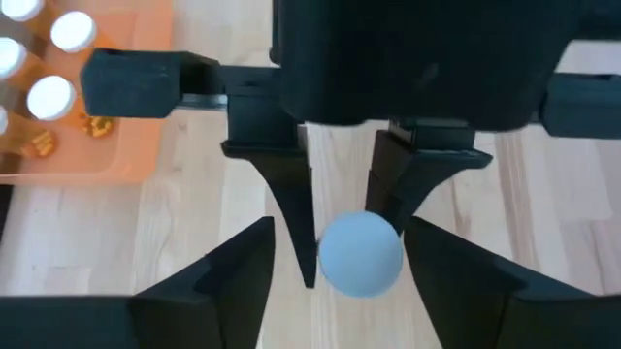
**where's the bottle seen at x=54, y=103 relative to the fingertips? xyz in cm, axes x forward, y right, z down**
(19.3, -26.1, -9.1)

